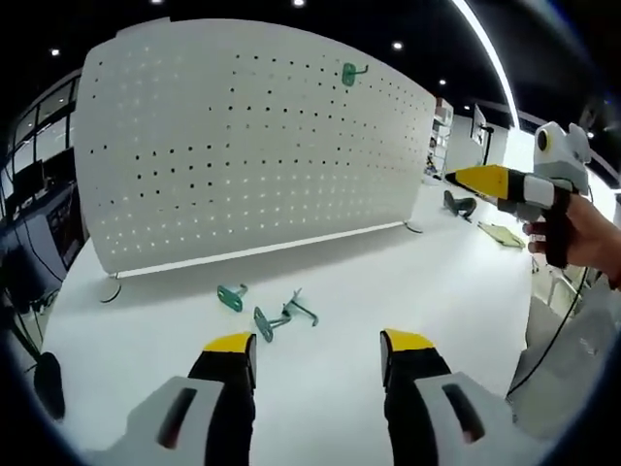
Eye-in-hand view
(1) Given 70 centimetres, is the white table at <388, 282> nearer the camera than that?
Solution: Yep.
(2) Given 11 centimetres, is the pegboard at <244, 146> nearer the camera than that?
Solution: Nope.
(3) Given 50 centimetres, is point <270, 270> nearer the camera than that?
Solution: Yep.
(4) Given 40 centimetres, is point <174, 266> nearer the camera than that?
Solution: Yep.
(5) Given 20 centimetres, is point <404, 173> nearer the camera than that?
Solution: Nope.
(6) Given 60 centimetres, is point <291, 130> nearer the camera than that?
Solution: Yep.
